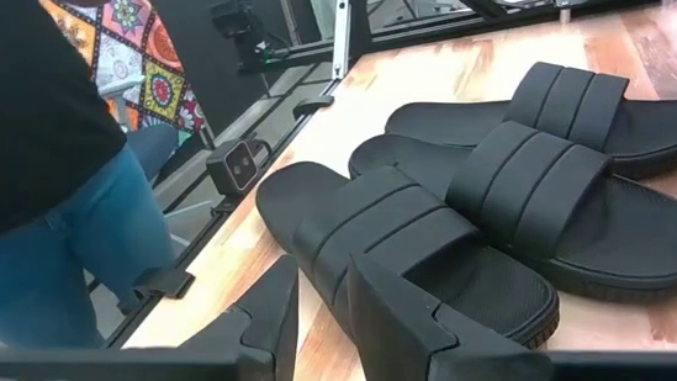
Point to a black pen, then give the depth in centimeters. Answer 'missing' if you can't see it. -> missing
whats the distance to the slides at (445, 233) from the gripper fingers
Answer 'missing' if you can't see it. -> approx. 14.5 cm
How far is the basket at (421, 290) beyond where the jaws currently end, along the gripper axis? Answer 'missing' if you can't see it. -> missing
